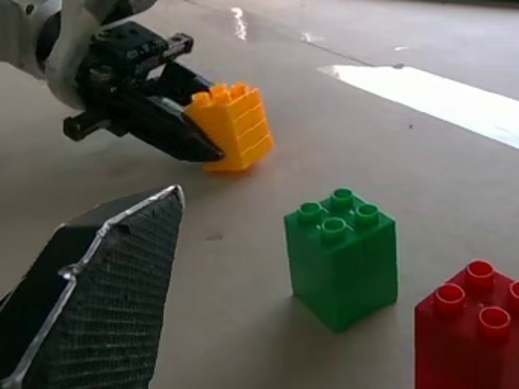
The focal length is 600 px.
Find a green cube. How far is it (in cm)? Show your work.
Pixel: (344, 258)
Endpoints: (336, 190), (349, 325)
Size in pixels = √((349 − 336)² + (325 − 190)²) = 136 px
True size ≈ 5.2 cm
Depth = focal length × true size ÷ size in pixels = 600 × 5.2 ÷ 136 = 22.9 cm
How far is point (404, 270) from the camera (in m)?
0.253
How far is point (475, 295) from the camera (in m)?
0.184
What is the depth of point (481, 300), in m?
0.182
